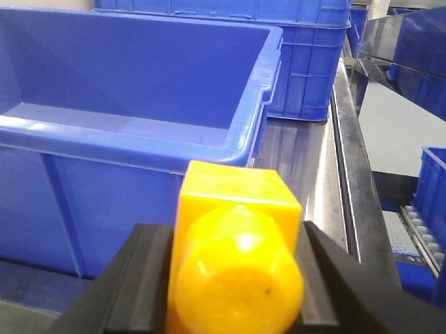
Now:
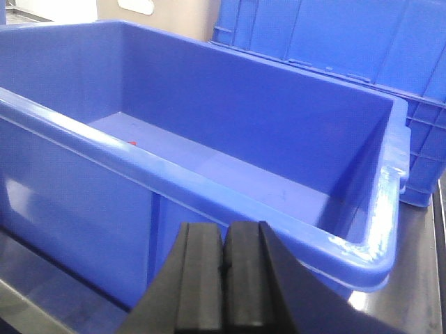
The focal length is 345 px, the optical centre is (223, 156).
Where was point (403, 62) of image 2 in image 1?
out of view
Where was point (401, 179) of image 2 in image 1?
[265, 92]
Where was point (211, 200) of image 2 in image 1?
[90, 144]
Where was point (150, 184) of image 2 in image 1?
[34, 146]
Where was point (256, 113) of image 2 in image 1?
[156, 71]
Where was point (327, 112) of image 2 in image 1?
[219, 54]
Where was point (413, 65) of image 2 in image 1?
out of view
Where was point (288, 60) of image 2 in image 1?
[174, 13]
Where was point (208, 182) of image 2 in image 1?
[86, 130]
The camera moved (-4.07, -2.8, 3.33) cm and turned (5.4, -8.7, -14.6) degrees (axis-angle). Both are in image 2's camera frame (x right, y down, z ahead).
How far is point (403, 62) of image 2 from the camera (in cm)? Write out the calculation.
Same point in image 1: out of view, so can't triangulate
Estimated depth: about 47.9 cm
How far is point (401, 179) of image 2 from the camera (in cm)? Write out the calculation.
Same point in image 1: (265, 92)
Lens distortion: small
Corrected for the turn = (265, 92) rotated by (-5.4, 8.7, 14.6) degrees = (329, 143)
Parallax in x = 329 - 401 = -72 px
Pixels from centre = 329 - 223 = 106 px
Depth = (focal length * move right - pixels from centre * move ahead) / parallax = (345 * (-4.07) - 106 * 3.33) / (-72) = (-1404.15 - 352.98) / (-72) = -1757.13 / (-72) = 24.4 cm
